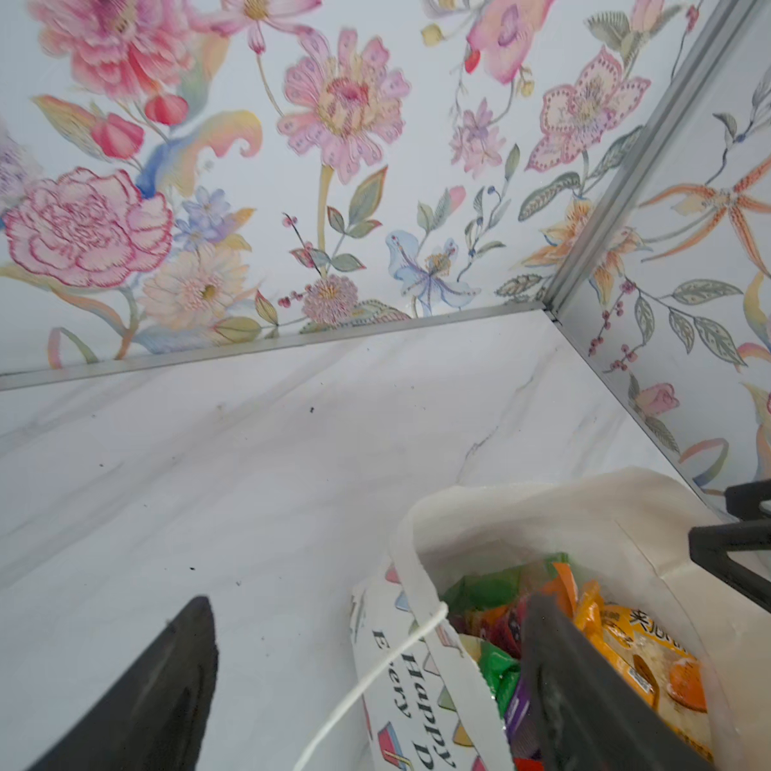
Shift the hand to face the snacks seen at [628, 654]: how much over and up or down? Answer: 15.1 cm right, 15.9 cm down
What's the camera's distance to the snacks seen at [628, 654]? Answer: ~24.9 cm
